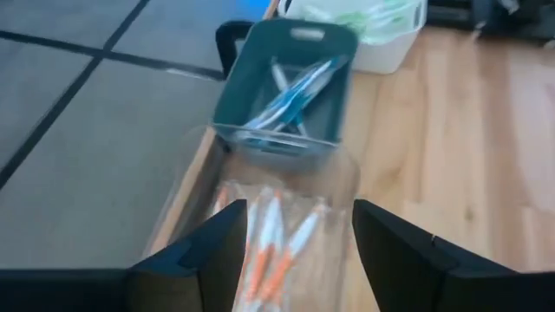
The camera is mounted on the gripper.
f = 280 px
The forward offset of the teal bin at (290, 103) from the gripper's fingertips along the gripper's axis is 26.5 cm.
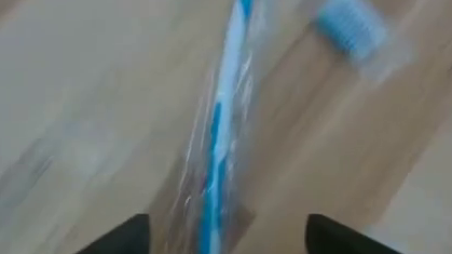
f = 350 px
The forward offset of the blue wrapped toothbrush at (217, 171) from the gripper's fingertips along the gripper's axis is 4.0 cm.
